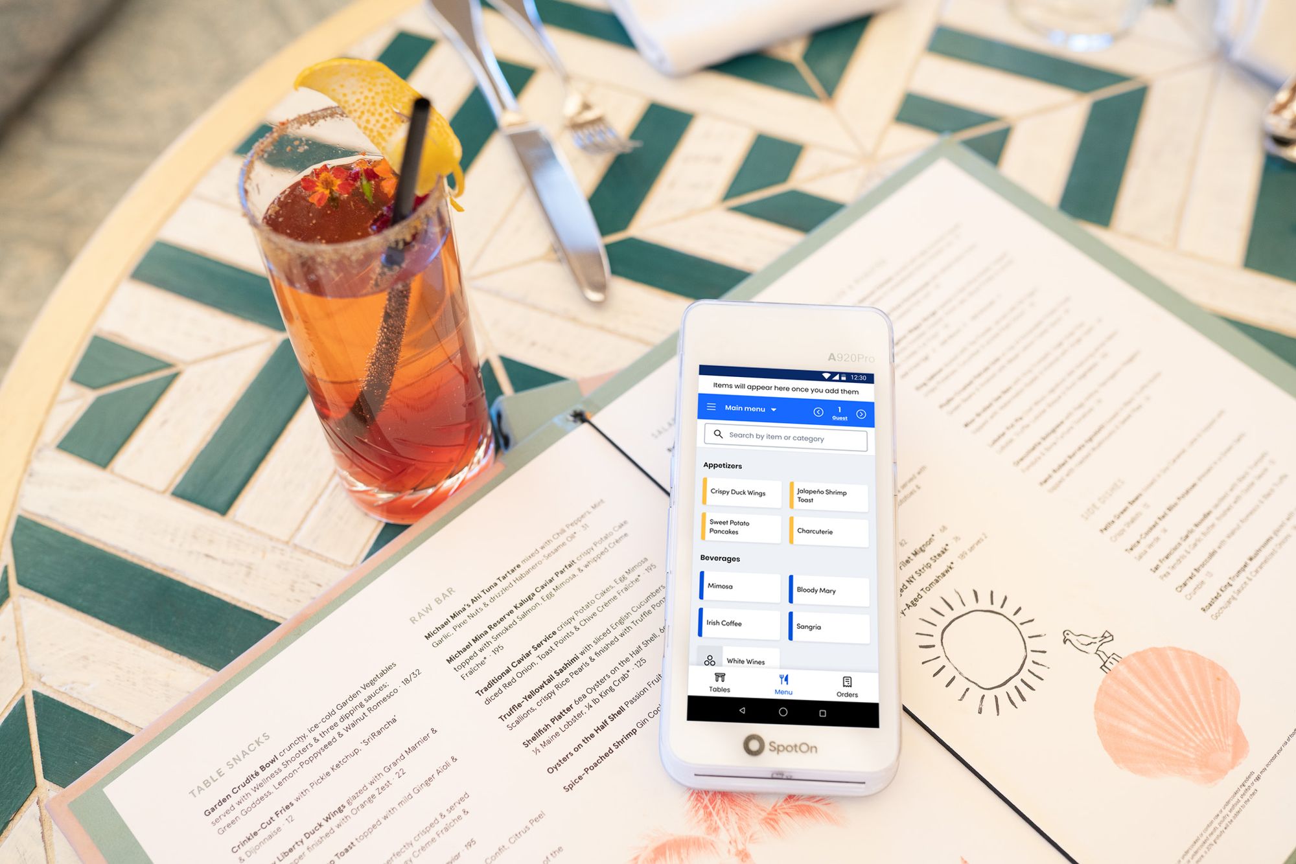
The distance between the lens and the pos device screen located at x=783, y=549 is 40.3 cm.
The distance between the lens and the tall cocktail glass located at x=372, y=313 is 37.7 cm.
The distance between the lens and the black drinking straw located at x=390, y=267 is 36.6 cm.
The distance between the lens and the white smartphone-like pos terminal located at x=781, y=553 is 40.2 cm.
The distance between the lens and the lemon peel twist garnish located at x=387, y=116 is 36.6 cm.
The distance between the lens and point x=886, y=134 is 55.1 cm.
